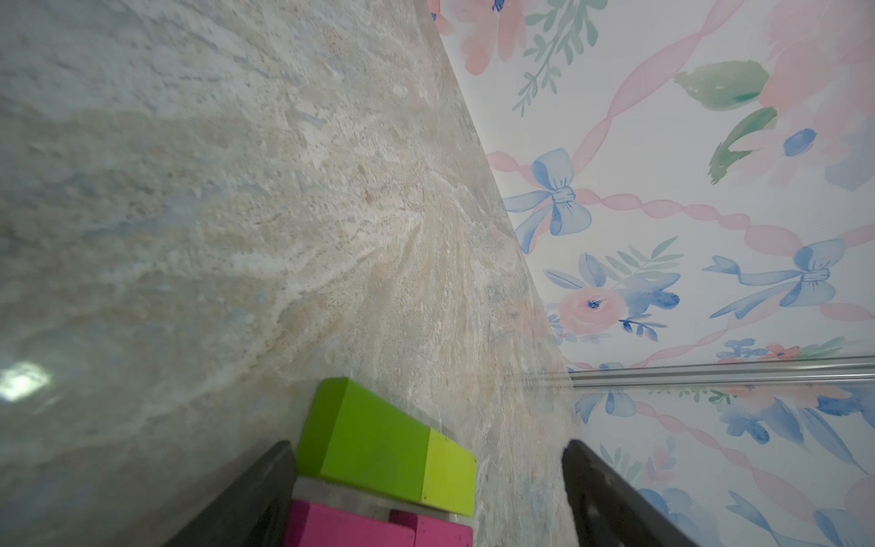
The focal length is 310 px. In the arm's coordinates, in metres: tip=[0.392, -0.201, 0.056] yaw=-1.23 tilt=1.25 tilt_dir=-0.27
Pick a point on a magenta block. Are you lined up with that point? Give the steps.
Magenta block: pixel (369, 525)
Spot straight below the gripper: (361, 448)
Error right in the image ≈ 0.007 m
Error up in the image ≈ -0.023 m
Image right, in the arm's axes = (cos(yaw), sin(yaw)) = (cos(-1.23), sin(-1.23)) = (0.334, -0.942)
Image up, in the arm's axes = (-sin(yaw), cos(yaw)) = (0.942, 0.334)
Move = error right × image right + error up × image up = 0.007 × (0.334, -0.942) + (-0.023) × (0.942, 0.334) = (-0.019, -0.014) m
Target = tip + move = (0.392, -0.201) + (-0.019, -0.014) = (0.373, -0.215) m
Distance to move = √((-0.019)² + (-0.014)²) = 0.024 m
Lined up (within 0.02 m)? 0.024 ≥ 0.02, so no
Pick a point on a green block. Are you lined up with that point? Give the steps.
Green block: pixel (386, 454)
Spot straight below the gripper: (361, 448)
Error right in the image ≈ 0.014 m
Error up in the image ≈ -0.003 m
Image right, in the arm's axes = (cos(yaw), sin(yaw)) = (cos(-1.23), sin(-1.23)) = (0.334, -0.942)
Image up, in the arm's axes = (-sin(yaw), cos(yaw)) = (0.942, 0.334)
Move = error right × image right + error up × image up = 0.014 × (0.334, -0.942) + (-0.003) × (0.942, 0.334) = (0.002, -0.014) m
Target = tip + move = (0.392, -0.201) + (0.002, -0.014) = (0.394, -0.215) m
Distance to move = √(0.002² + (-0.014)²) = 0.014 m
Lined up (within 0.02 m)? 0.014 < 0.02, so yes
